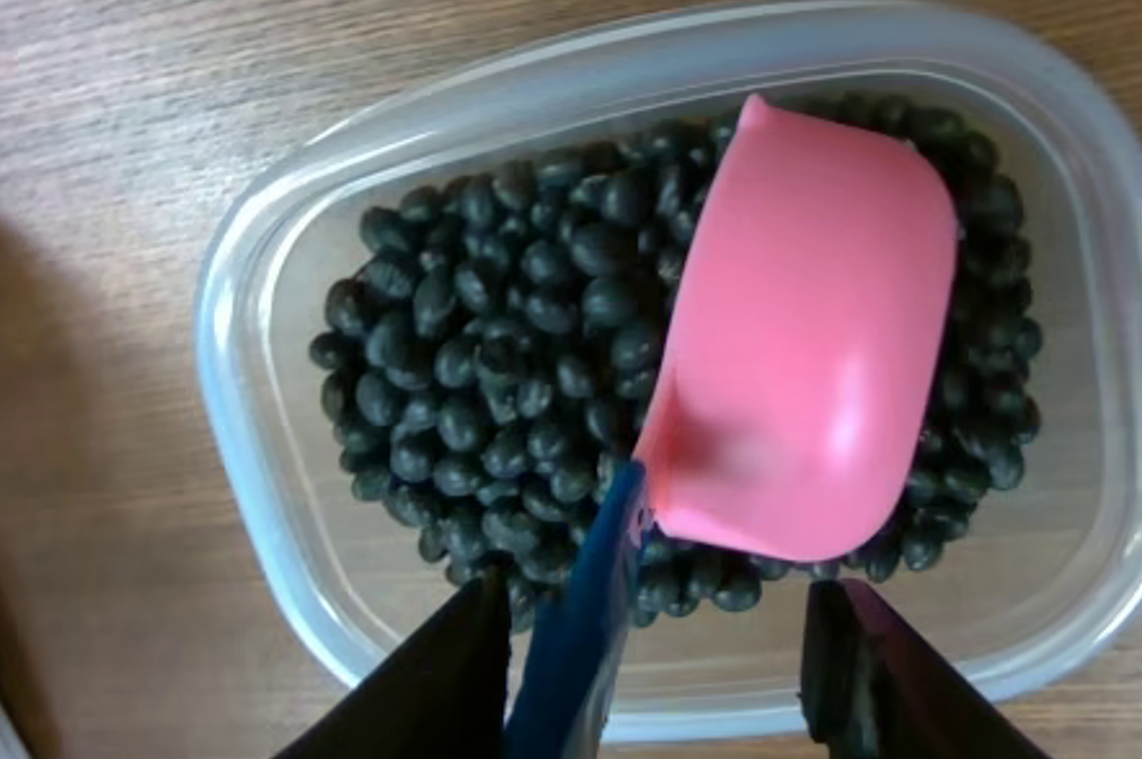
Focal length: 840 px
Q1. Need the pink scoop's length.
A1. 64 mm

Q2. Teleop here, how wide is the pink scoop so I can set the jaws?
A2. 39 mm

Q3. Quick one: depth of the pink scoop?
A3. 120 mm

